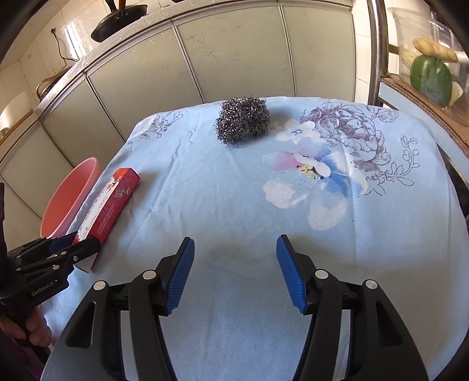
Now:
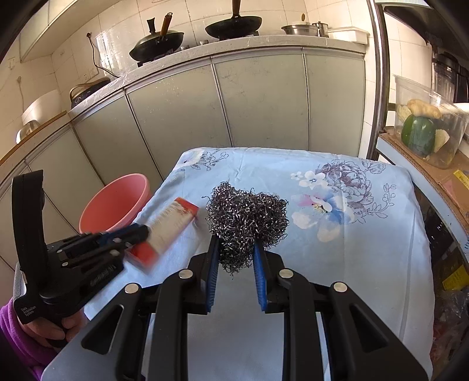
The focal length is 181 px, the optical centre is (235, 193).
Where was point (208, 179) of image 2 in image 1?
[158, 148]
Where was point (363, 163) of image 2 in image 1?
[368, 107]
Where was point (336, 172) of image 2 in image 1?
[331, 119]
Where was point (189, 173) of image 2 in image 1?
[137, 145]
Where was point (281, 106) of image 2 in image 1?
[259, 62]
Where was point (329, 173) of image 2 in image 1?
[320, 121]
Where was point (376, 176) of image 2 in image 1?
[389, 126]
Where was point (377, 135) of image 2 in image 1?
[378, 81]
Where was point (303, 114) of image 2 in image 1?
[285, 70]
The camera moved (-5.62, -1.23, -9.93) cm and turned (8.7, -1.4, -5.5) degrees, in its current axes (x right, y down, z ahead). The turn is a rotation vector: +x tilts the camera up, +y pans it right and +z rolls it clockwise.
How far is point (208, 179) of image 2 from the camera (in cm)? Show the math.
In image 1: (158, 148)
Lens distortion: too large to triangulate
Depth ≈ 36.5 cm
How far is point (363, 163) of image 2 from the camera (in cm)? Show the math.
In image 1: (368, 107)
Lens distortion: too large to triangulate
Depth ≈ 28.4 cm
